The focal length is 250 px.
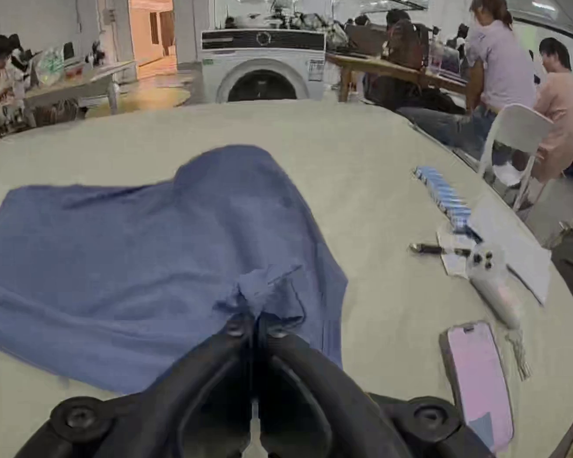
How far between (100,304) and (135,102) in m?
1.71

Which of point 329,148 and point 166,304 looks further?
point 329,148

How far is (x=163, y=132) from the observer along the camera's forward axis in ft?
1.93

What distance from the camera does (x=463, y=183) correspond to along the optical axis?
1.638 ft

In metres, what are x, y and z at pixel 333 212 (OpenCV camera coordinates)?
(0.073, -0.024, 0.380)

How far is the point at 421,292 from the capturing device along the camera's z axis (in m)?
0.28

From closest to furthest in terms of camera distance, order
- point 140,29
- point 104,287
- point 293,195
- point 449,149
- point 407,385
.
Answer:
point 407,385, point 104,287, point 293,195, point 449,149, point 140,29

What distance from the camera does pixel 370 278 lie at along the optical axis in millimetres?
297

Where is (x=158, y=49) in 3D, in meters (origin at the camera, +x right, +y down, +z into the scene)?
(-2.937, -4.293, 4.323)

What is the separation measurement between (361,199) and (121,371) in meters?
0.41

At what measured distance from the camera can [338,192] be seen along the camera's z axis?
0.42 metres

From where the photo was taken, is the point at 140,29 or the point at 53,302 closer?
the point at 53,302

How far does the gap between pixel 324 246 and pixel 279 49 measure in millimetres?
1050

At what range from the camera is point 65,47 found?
8.577ft

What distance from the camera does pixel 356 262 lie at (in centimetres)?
31.3

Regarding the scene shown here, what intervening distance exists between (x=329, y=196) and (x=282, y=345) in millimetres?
349

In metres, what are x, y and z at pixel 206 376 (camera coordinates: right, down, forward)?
(-0.023, 0.046, 0.066)

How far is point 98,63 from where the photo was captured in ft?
7.28

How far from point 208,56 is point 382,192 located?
1.03 meters

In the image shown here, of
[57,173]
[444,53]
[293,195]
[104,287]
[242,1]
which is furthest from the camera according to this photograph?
[242,1]

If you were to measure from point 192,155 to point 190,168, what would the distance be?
14.0cm

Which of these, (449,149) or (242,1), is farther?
(242,1)

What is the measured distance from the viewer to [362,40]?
46.39 inches
